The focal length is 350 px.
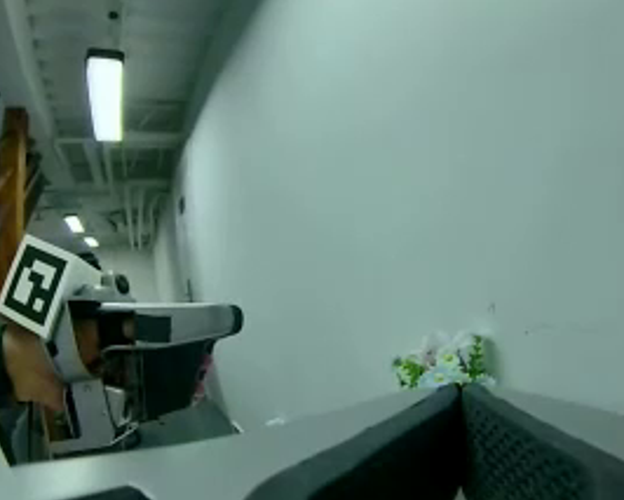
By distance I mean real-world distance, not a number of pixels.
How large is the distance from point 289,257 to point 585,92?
0.988 meters

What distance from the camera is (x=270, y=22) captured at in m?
1.257

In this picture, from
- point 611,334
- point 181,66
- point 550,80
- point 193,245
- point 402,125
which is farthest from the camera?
point 193,245

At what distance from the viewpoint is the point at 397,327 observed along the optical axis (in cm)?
72.1

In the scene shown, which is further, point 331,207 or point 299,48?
point 299,48

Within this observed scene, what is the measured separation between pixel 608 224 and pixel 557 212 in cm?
7.3

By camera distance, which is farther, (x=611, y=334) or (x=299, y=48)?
(x=299, y=48)

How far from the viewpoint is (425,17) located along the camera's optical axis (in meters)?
0.550

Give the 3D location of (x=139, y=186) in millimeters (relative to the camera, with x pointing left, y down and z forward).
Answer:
(2151, -727, 4575)

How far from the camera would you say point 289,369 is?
135.0 centimetres

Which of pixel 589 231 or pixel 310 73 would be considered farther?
pixel 310 73

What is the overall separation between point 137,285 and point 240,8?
5324 millimetres

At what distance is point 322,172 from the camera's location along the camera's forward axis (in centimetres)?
93.9

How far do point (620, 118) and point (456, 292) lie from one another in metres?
0.376

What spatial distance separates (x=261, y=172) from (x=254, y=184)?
3.92 inches

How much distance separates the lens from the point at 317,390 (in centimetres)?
114.9

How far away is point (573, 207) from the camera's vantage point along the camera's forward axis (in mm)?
352

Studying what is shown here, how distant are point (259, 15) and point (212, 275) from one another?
5.117 ft

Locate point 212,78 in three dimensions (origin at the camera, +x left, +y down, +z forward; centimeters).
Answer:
(66.4, -101.6, 218.1)

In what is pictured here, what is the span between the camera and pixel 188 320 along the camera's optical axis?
292 millimetres

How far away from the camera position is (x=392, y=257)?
0.705 meters

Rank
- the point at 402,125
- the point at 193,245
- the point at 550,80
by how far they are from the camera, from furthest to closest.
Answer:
the point at 193,245 → the point at 402,125 → the point at 550,80

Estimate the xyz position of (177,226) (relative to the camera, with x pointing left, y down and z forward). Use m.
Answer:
(1.422, -0.229, 3.970)
